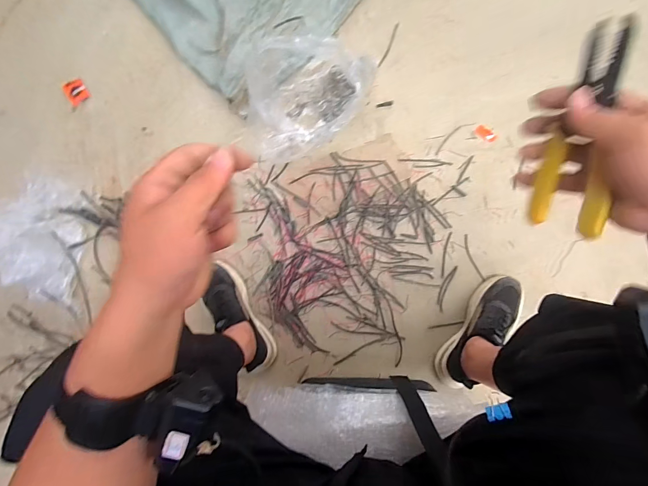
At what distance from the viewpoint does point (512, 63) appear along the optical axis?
78.2 cm

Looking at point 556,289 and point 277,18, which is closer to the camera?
point 556,289

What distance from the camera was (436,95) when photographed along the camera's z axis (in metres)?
0.794

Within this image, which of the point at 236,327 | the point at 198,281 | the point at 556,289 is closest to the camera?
the point at 198,281

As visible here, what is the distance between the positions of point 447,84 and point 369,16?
261 millimetres

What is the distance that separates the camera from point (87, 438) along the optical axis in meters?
0.209

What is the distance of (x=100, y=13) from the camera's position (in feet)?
2.729

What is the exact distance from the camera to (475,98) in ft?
2.573

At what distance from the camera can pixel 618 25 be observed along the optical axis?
238 mm

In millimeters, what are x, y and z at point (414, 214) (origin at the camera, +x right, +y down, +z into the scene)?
(212, -67, 760)

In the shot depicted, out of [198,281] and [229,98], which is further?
[229,98]

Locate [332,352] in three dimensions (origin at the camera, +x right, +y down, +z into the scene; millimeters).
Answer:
(20, 250, 742)

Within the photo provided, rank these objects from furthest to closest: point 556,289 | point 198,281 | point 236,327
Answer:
1. point 556,289
2. point 236,327
3. point 198,281

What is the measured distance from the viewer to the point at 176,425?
8.62 inches

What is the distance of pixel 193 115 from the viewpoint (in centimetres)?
81.0

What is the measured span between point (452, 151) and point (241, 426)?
2.323 ft

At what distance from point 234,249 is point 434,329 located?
1.638ft

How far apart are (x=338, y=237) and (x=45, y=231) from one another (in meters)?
0.670

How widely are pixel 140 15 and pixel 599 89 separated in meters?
0.997

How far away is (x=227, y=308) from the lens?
0.691 meters

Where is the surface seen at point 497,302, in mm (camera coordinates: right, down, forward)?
(367, 126, 685)

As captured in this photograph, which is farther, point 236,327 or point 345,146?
point 345,146

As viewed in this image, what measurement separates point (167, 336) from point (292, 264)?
53.4 centimetres
